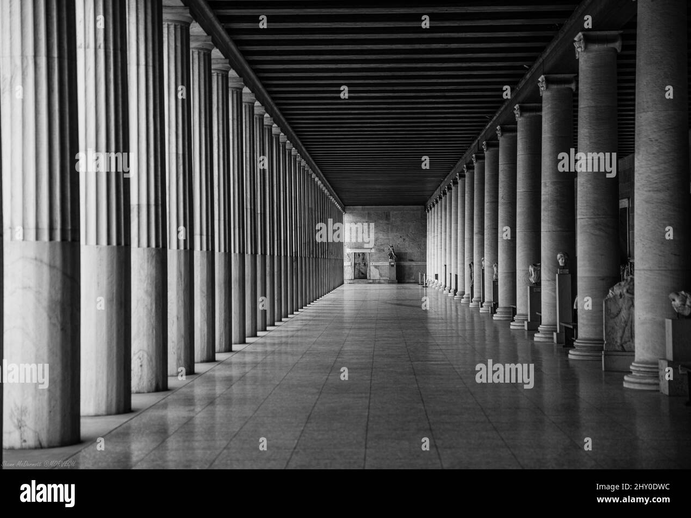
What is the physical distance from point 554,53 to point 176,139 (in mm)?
11622

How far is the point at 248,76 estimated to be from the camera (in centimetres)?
2576

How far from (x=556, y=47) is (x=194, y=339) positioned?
1299 centimetres

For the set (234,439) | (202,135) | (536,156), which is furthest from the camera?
(536,156)

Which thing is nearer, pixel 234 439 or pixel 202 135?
pixel 234 439

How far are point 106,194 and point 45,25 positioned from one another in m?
3.13

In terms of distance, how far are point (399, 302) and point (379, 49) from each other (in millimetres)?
24644

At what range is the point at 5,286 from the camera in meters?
10.4

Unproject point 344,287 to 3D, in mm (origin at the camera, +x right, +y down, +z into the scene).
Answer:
(-81, 2835, 77875)

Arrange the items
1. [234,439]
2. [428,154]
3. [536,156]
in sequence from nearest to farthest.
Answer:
1. [234,439]
2. [536,156]
3. [428,154]

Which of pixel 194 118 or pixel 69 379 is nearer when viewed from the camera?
pixel 69 379

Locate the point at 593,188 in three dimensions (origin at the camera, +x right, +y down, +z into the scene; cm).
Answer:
(606, -173, 1929)

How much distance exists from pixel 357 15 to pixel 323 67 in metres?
5.03

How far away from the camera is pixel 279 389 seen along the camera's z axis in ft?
49.0

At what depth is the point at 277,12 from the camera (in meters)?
20.1

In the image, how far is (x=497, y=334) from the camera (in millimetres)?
26019

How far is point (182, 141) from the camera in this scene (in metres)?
17.4

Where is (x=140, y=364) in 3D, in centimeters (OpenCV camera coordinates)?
(-393, 202, 1512)

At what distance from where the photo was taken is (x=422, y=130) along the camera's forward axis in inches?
1495

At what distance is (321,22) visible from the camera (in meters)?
20.9

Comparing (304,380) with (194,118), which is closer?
(304,380)

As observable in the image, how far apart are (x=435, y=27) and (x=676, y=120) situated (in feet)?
29.6

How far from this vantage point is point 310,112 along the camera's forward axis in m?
33.5
